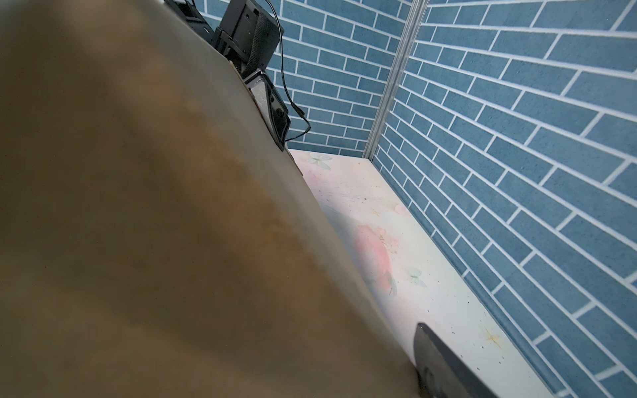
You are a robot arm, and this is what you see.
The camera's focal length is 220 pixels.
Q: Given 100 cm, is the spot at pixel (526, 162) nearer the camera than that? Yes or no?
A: Yes
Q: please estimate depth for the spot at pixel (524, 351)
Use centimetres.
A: 40.4 cm or so.
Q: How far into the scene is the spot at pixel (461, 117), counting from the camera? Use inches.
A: The camera is 21.4 in from the spot at pixel (461, 117).
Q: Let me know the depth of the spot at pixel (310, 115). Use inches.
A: Its depth is about 31.7 in.
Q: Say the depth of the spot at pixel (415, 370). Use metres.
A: 0.084 m.
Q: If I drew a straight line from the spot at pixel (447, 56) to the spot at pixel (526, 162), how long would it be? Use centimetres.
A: ~35.3 cm
